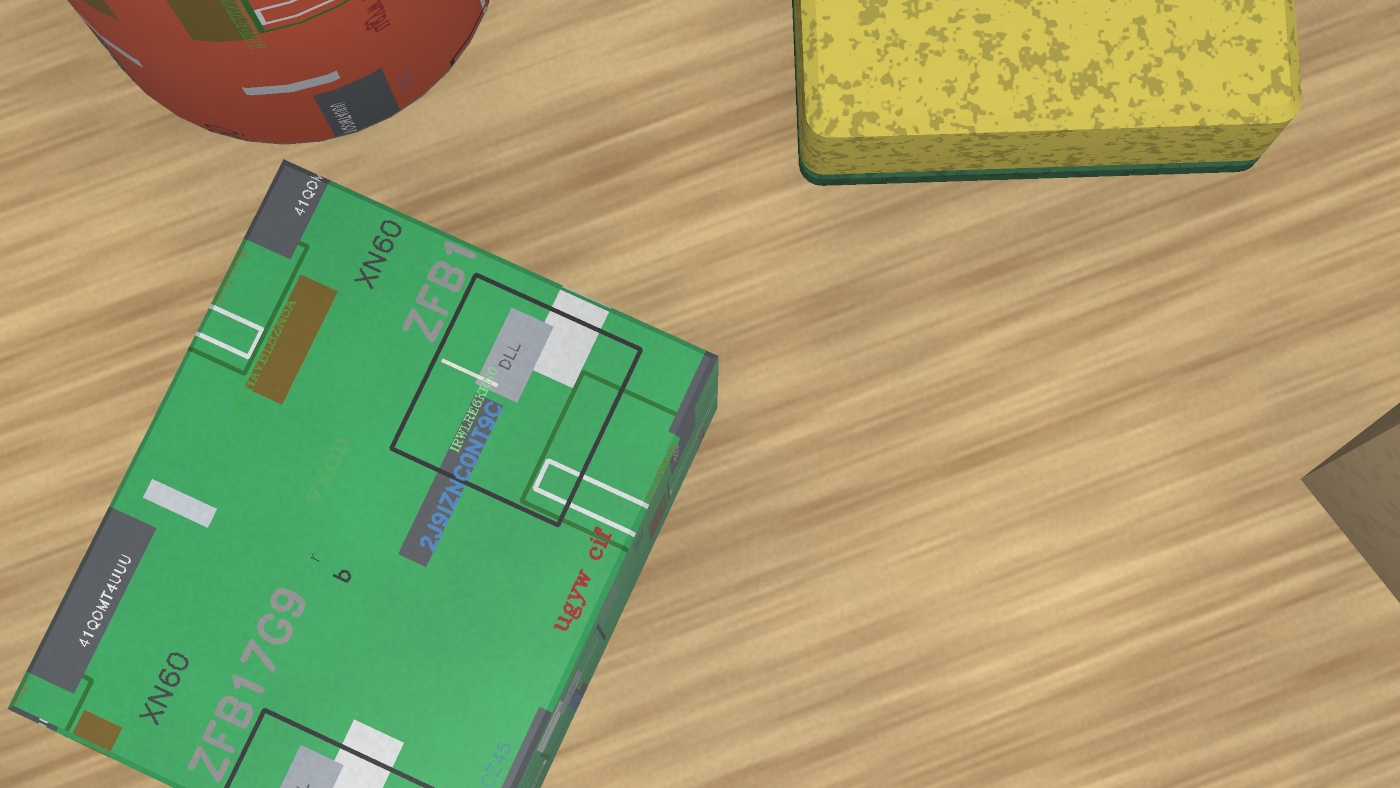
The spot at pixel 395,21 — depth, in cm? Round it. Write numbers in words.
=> Thirty-five centimetres
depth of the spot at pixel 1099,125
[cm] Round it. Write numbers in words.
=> Thirty-six centimetres
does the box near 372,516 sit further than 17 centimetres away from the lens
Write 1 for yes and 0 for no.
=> 1
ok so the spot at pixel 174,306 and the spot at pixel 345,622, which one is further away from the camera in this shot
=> The spot at pixel 174,306
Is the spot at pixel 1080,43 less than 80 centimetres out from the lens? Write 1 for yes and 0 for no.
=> 1
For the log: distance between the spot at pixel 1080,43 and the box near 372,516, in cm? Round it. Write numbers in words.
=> Twelve centimetres
